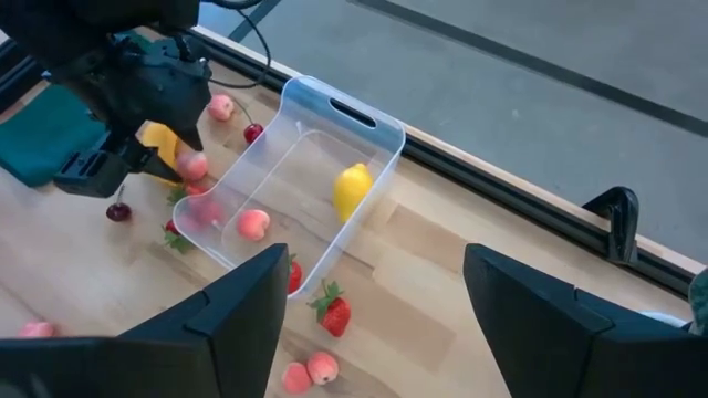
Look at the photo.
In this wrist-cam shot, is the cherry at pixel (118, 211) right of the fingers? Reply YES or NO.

NO

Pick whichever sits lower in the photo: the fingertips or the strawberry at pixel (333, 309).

the strawberry at pixel (333, 309)

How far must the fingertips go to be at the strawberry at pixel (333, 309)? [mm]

233 mm

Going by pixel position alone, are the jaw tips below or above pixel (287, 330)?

above

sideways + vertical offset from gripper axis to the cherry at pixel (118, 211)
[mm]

left 263 mm, down 91 mm

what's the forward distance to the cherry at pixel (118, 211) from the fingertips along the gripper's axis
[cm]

25.7 cm

